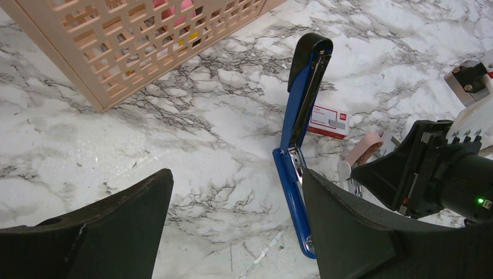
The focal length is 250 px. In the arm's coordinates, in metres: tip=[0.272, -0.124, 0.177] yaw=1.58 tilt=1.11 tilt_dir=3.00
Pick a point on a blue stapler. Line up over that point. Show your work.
Blue stapler: at (314, 46)
Going straight down, the gripper lands at: (199, 185)
Gap right in the picture: about 0.074 m
Gap up in the picture: about 0.114 m
Picture right, in the arm's axes = (cos(yaw), sin(yaw)) = (cos(1.58), sin(1.58)) = (-0.009, 1.000)
Picture up, in the arm's axes = (-sin(yaw), cos(yaw)) = (-1.000, -0.009)
Move = gap right * picture right + gap up * picture up = 0.074 * (-0.009, 1.000) + 0.114 * (-1.000, -0.009) = (-0.115, 0.073) m
Goal = tip + move = (0.272, -0.124) + (-0.115, 0.073) = (0.157, -0.051) m
Distance to move = sqrt((-0.115)^2 + 0.073^2) = 0.136 m
Already lined up (within 0.02 m)? 0.136 >= 0.02, so no
